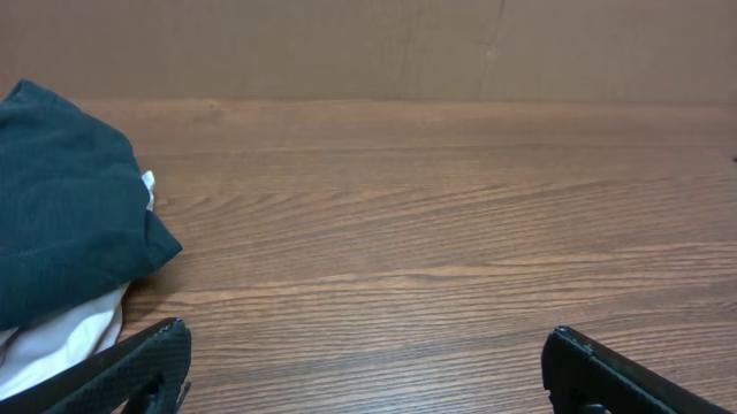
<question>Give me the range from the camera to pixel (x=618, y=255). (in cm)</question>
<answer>37.1 centimeters.</answer>
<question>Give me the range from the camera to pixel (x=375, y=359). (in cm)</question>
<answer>26.0 centimeters.</answer>
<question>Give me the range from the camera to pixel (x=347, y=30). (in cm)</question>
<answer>54.8 centimeters.</answer>
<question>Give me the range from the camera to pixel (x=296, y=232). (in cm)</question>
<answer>35.1 centimeters.</answer>
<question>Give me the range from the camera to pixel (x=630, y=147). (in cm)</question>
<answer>57.3 centimeters.</answer>
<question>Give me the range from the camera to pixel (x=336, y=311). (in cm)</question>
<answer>28.8 centimeters.</answer>
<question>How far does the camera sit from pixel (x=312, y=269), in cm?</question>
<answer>31.8 centimeters.</answer>
